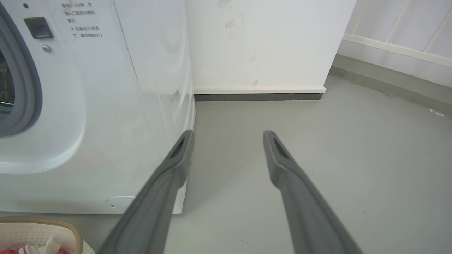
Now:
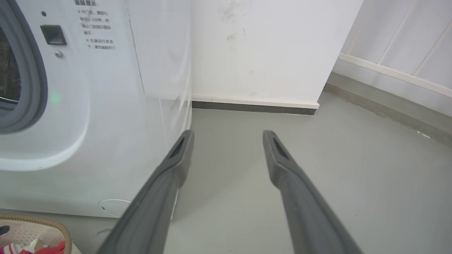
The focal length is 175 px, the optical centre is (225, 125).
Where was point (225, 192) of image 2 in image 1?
[234, 184]
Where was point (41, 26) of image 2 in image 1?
[25, 20]
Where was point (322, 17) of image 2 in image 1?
out of view
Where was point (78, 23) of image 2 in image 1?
[60, 10]
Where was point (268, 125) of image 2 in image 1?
[272, 114]
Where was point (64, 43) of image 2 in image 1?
[50, 36]
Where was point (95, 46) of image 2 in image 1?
[81, 35]
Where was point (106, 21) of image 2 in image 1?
[89, 5]
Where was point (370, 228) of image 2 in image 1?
[385, 212]
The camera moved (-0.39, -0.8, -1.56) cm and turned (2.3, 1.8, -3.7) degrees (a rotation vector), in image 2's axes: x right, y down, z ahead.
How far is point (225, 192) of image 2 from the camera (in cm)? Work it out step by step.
Match in image 1: (234, 184)
Lens distortion: small
With the camera's turn undone = (234, 184) rotated by (-2.3, -1.8, 3.7) degrees = (224, 192)
Disparity in x = 224 - 225 = -1 px, too small to triangulate
Estimated depth ~ 59.1 cm
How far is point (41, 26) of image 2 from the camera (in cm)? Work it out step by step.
Match in image 1: (25, 20)
Lens distortion: too large to triangulate
Estimated depth ~ 18.9 cm
